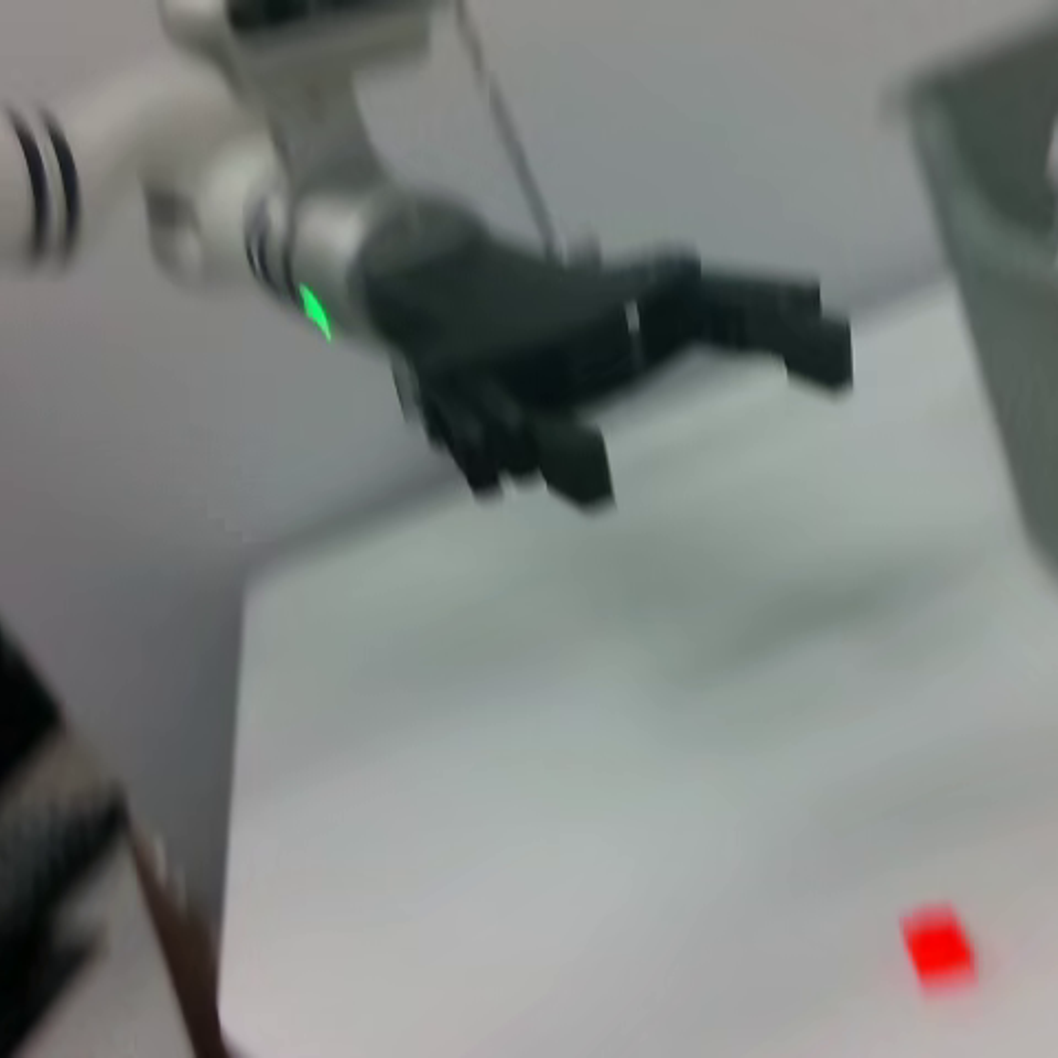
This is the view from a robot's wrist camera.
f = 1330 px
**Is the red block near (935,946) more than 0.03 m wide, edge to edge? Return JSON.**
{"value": false}

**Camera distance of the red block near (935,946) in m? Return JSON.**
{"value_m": 0.376}

